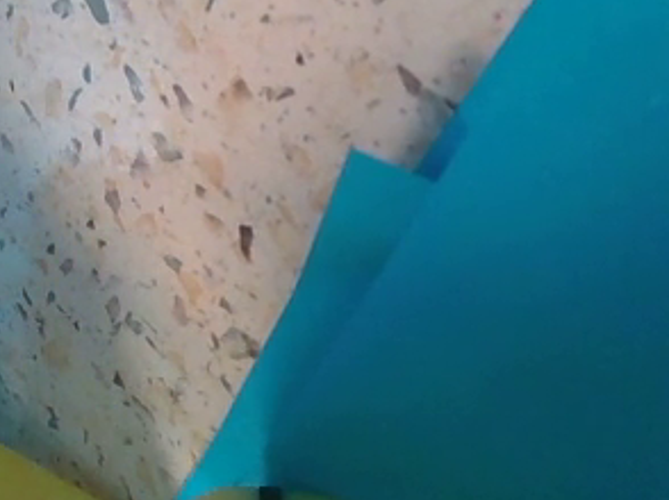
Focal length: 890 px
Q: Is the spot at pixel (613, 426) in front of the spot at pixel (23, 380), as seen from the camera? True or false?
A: True
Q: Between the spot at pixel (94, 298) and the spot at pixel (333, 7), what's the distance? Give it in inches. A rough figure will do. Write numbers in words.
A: Two inches
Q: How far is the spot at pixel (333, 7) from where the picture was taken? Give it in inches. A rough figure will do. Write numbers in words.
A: Three inches
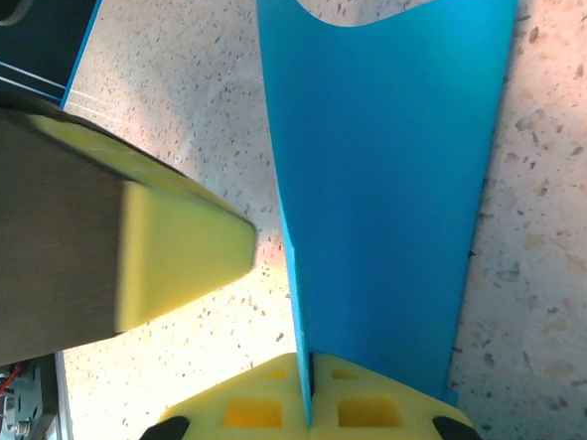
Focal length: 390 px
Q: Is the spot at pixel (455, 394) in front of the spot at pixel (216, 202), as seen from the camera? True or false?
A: True
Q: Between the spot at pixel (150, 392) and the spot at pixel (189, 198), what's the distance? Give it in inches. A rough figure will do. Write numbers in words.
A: Five inches
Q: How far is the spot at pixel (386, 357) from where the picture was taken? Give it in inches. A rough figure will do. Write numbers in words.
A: Four inches
